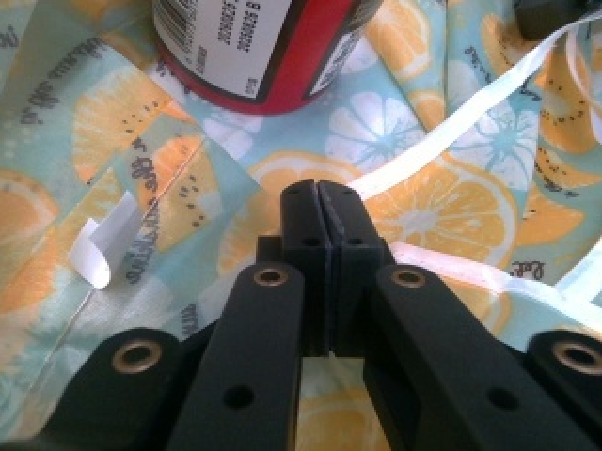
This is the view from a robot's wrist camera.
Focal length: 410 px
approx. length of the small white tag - 2.0 centimeters
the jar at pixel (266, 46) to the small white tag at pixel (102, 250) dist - 6.2 centimeters
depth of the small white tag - 8.2 centimeters
